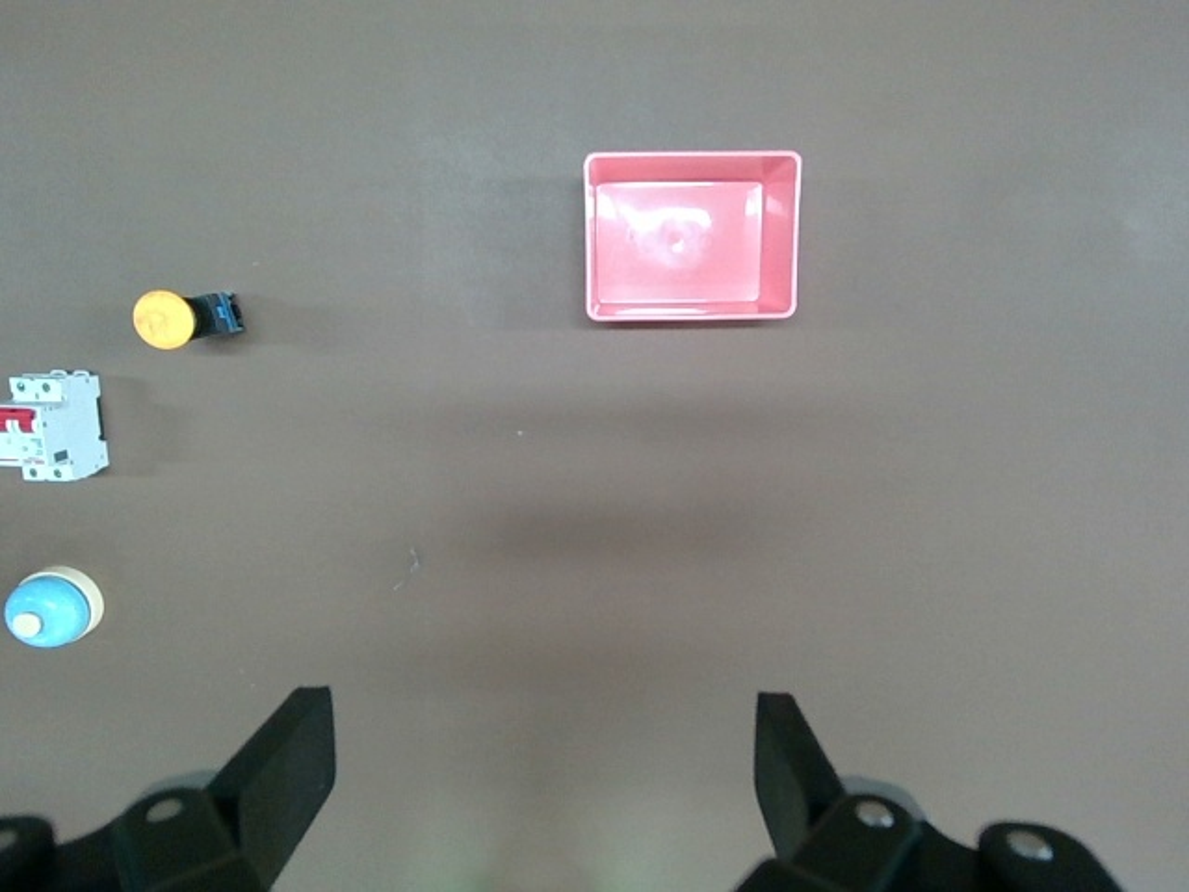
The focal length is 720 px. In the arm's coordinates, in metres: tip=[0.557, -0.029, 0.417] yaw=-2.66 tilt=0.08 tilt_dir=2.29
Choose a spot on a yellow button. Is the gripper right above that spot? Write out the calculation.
Yellow button: pixel (162, 316)
Where the gripper would land: (570, 424)
Gap right in the image ≈ -0.269 m
Gap up in the image ≈ 0.091 m
Image right, in the arm's axes = (cos(yaw), sin(yaw)) = (cos(-2.66), sin(-2.66)) = (-0.886, -0.463)
Image up, in the arm's axes = (-sin(yaw), cos(yaw)) = (0.463, -0.886)
Move = gap right * image right + gap up * image up = -0.269 * (-0.886, -0.463) + 0.091 * (0.463, -0.886) = (0.280, 0.044) m
Goal = tip + move = (0.557, -0.029) + (0.280, 0.044) = (0.837, 0.015) m
Length of the move = sqrt(0.280^2 + 0.044^2) = 0.283 m
Lined up (within 0.02 m)? 0.283 >= 0.02, so no
